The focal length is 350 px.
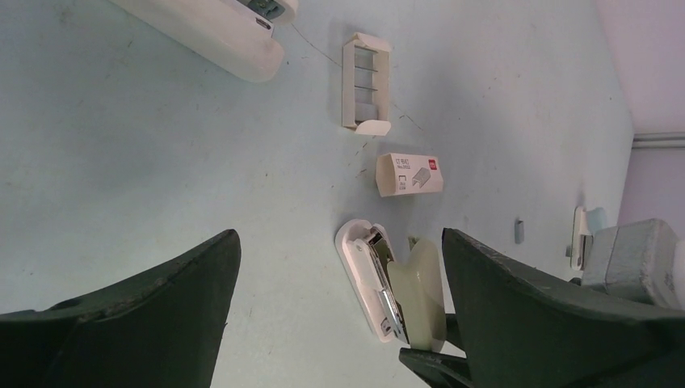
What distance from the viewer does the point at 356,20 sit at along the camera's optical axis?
0.234m

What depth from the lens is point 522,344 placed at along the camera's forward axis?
0.083 m

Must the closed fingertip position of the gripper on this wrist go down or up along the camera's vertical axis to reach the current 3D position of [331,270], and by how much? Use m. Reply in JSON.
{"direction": "down", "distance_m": 0.034}

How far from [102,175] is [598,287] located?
20.6 centimetres

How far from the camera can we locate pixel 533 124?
0.433 metres

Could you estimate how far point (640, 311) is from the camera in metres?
0.061

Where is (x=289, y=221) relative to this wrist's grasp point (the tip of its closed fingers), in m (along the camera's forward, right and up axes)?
(0.064, -0.032, 0.001)

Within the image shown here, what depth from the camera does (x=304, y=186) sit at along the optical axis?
0.219 meters

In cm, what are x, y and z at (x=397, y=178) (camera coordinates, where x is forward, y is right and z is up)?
(24.4, 3.7, 1.2)

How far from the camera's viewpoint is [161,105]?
162 mm

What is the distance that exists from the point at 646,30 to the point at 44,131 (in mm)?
774

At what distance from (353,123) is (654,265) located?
0.162 m

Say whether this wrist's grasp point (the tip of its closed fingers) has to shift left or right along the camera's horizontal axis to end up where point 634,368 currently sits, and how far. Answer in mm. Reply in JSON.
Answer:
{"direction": "right", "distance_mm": 48}

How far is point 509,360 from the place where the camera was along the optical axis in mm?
90

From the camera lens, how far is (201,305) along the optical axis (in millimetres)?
109

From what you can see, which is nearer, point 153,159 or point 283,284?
point 153,159

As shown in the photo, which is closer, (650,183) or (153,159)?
(153,159)

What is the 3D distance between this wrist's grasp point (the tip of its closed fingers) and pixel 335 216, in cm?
8.7

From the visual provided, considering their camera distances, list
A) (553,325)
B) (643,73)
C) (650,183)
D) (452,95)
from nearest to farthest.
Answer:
1. (553,325)
2. (452,95)
3. (643,73)
4. (650,183)

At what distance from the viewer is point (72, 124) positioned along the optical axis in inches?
5.56

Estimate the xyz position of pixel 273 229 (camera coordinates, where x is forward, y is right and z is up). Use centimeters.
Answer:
(20.6, -4.2, -2.1)

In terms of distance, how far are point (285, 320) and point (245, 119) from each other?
0.409 ft

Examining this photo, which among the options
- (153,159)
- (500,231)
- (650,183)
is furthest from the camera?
(650,183)

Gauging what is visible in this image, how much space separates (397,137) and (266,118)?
112mm

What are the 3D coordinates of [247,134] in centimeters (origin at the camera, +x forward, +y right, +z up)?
(19.1, -5.3, 3.3)

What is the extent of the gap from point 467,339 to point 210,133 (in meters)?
0.150

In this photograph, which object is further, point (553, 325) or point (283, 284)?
point (283, 284)
